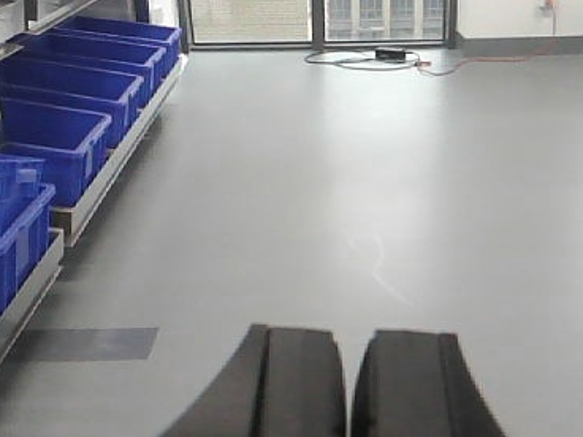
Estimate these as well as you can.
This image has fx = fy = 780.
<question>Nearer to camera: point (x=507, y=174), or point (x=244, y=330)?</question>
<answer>Point (x=244, y=330).</answer>
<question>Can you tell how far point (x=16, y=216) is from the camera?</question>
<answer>Approximately 5.4 ft.</answer>
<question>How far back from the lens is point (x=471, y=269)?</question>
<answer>Approximately 6.8 ft.</answer>
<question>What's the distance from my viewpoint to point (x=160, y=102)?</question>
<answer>Approximately 10.5 ft.</answer>
